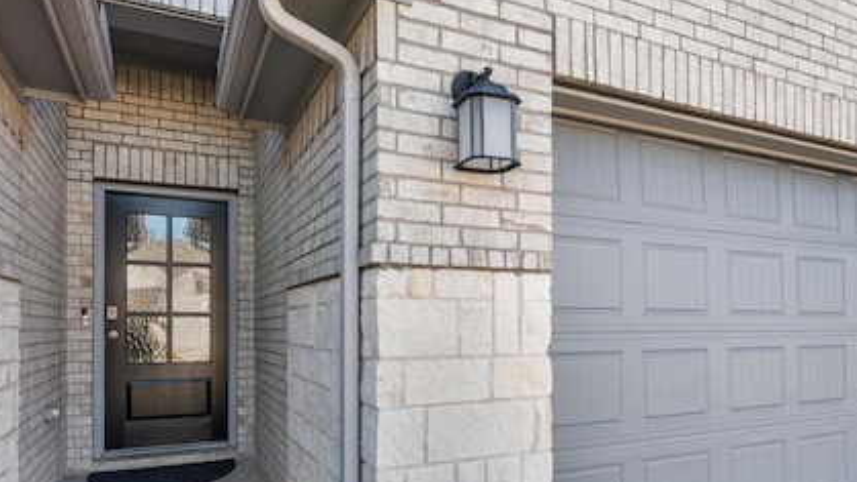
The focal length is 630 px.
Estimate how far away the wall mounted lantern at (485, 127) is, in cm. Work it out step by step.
Edges: (485, 66), (490, 174)
Physical size ≈ 37.2 cm
Apparent size = sqrt((490 - 485)^2 + (174 - 66)^2) = 108 px
Distance = focal length * physical size / apparent size = 630 * 37.2 / 108 = 217.0 cm
